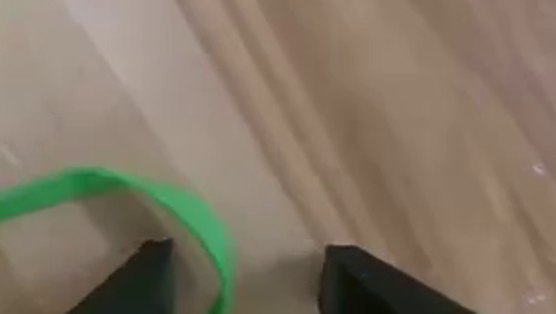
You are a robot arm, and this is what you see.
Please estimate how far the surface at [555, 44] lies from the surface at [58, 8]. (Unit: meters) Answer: 0.074 meters
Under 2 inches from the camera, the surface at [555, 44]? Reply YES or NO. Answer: NO
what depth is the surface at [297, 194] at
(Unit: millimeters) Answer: 98 millimeters
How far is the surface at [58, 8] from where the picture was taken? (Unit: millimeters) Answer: 93 millimeters
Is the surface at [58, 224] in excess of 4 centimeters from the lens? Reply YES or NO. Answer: YES
